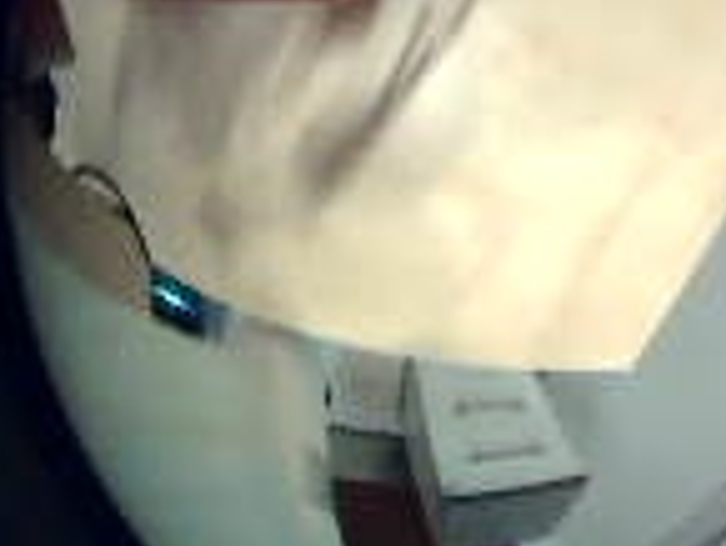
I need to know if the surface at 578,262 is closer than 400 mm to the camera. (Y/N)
Y
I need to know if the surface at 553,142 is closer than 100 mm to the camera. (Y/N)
N
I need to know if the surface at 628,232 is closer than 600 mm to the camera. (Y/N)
Y
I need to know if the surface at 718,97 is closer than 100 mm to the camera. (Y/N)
N
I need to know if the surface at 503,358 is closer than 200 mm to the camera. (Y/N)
N
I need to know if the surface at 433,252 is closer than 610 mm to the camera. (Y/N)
Y
